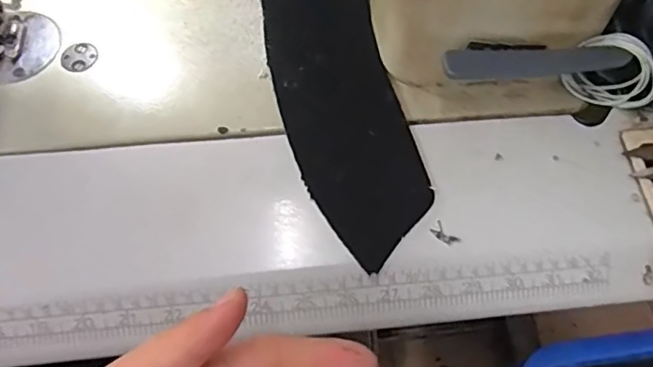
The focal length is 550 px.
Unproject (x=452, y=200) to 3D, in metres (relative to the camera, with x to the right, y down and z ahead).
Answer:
(0.079, 0.010, 0.345)

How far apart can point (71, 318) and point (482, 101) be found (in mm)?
290

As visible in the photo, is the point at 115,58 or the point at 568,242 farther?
the point at 115,58

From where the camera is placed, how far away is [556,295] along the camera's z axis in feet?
1.12

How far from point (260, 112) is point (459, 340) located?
749mm

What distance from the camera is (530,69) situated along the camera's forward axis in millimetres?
344

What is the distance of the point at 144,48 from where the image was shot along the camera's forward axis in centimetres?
39.2

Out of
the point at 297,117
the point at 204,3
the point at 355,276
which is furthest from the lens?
the point at 204,3

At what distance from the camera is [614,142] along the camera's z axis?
0.36 m

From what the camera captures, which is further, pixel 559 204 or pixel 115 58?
pixel 115 58

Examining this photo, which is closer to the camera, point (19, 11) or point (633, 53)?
point (633, 53)

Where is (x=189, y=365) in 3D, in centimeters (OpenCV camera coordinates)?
(-5.2, 6.9, 22.1)

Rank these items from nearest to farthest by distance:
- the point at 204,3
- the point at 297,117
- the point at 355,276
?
1. the point at 355,276
2. the point at 297,117
3. the point at 204,3

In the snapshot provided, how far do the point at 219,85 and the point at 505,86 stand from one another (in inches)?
7.83

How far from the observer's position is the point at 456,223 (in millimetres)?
340

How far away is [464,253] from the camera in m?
0.33

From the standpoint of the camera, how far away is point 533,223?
34.0 cm

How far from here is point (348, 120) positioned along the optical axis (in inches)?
14.34

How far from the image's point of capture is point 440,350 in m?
1.00

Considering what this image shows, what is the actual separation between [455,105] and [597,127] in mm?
96

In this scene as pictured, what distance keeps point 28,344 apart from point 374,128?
24.1 cm

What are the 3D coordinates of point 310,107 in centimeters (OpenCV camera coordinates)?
(-1.0, -5.2, 37.0)

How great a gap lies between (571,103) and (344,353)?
0.818ft
